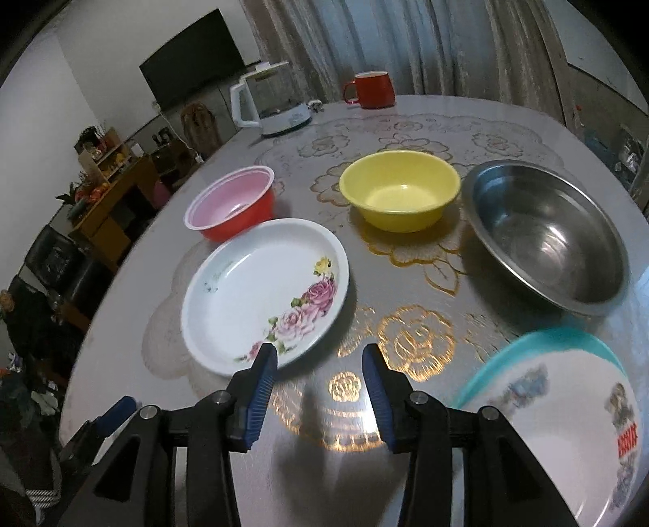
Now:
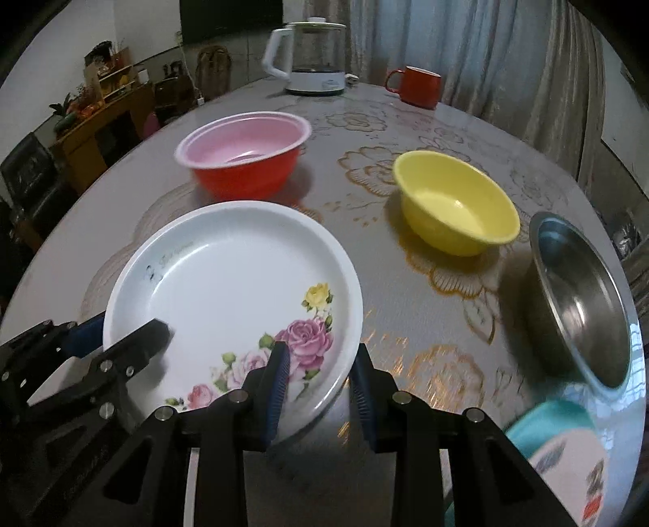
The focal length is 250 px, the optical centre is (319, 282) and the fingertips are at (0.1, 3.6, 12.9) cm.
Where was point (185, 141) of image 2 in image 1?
[189, 212]
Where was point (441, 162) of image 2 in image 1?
[383, 160]
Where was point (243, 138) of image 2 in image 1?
[230, 196]
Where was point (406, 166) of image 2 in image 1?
[350, 179]
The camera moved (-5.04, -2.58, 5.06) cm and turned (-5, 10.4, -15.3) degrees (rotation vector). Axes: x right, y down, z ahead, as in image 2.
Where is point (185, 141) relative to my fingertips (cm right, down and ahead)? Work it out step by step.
Match in image 1: (189, 212)
Lens distortion: too large to triangulate
Estimated depth ≈ 17.5 cm
Right of the camera ≈ -12.0 cm
Down from the camera ≈ -12.7 cm
Offset = (right, down, depth) − fingertips = (-12.0, -12.7, 17.5) − (0.1, 3.6, 12.9) = (-12.1, -16.3, 4.6) cm
Is that point where the fingertips would close? no
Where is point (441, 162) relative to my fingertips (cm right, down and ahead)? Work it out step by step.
Match in image 1: (383, 160)
Lens distortion: too large to triangulate
Estimated depth ≈ 19.7 cm
Right of the camera ≈ 11.7 cm
Down from the camera ≈ -11.4 cm
Offset = (right, down, depth) − fingertips = (11.7, -11.4, 19.7) − (0.1, 3.6, 12.9) = (11.6, -15.0, 6.8) cm
Is that point where the fingertips would close? no
